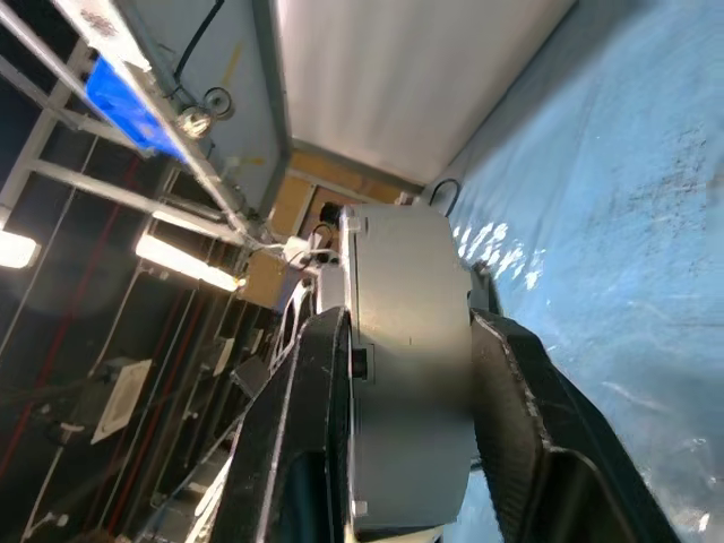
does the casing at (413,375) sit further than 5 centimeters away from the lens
Yes

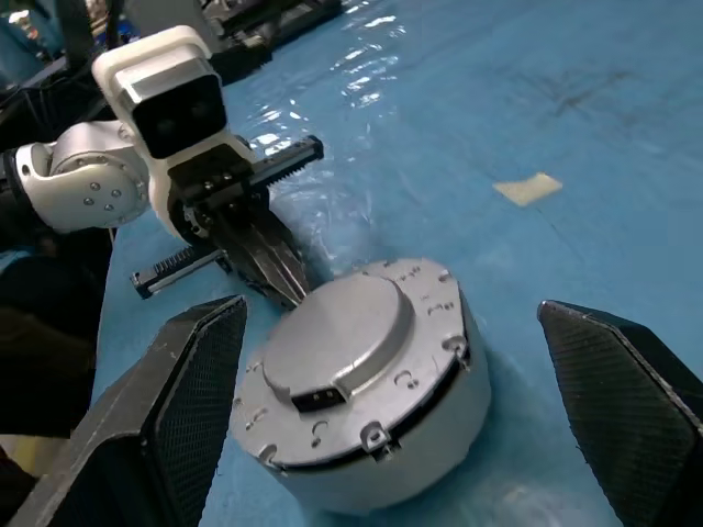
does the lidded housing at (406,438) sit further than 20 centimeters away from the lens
No

